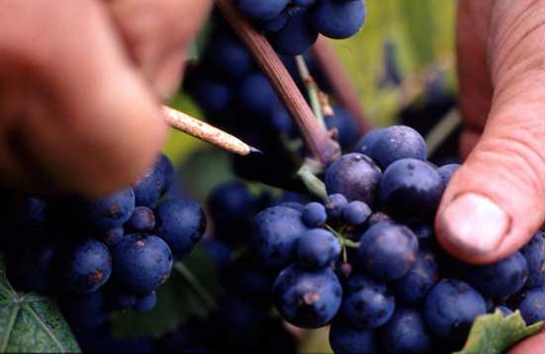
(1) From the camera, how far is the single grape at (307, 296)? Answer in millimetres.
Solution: 212 millimetres
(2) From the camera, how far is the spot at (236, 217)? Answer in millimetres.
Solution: 308 millimetres
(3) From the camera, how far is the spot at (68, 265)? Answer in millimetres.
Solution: 219 millimetres
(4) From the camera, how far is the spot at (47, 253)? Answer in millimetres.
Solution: 222 millimetres
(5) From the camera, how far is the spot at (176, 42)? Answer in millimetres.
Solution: 186 millimetres
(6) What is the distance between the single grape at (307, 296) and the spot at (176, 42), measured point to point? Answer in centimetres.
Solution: 6.0 centimetres
